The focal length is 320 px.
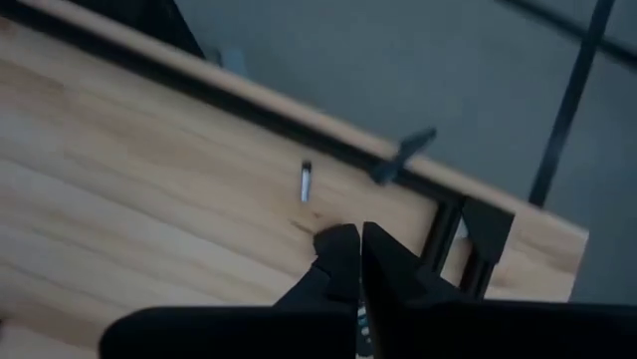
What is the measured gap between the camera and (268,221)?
0.349 metres

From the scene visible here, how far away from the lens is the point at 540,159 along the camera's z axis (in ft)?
4.210

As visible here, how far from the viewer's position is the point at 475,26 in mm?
1293

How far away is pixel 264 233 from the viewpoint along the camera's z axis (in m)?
0.348

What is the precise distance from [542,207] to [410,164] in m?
1.209

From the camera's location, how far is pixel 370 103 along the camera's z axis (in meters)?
1.228

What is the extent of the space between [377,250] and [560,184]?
5.044ft

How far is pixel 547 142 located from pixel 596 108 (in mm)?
271

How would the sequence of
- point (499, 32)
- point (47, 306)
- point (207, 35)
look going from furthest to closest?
point (499, 32) > point (207, 35) > point (47, 306)

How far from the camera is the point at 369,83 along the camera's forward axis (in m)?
1.233

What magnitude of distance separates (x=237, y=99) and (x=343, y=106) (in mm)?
909

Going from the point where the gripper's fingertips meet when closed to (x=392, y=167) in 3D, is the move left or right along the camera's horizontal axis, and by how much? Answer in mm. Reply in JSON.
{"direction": "right", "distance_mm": 65}

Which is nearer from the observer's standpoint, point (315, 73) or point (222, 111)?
point (222, 111)

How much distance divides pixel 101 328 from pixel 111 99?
0.237 meters

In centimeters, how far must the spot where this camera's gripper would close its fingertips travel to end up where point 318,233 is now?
24.6

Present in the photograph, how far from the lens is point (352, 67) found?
1231 millimetres

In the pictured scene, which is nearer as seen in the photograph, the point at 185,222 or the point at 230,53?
the point at 185,222

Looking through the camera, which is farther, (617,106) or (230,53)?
(617,106)

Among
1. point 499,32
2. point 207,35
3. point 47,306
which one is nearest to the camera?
point 47,306

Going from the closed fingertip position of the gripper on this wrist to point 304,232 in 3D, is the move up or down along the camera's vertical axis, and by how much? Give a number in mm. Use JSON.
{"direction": "down", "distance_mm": 37}

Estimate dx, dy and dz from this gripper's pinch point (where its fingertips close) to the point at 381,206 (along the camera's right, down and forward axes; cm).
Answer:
(5.7, 1.0, 25.2)

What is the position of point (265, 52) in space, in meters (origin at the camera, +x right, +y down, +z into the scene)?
(-0.207, -0.480, 1.202)

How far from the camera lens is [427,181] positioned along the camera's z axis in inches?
14.01

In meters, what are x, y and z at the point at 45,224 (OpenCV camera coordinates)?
(-0.281, 0.044, 0.327)

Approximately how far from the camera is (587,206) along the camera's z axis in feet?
4.263

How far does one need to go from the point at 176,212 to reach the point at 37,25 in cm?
23.5

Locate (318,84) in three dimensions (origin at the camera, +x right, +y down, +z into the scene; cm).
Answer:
(-1.1, -36.3, 121.3)
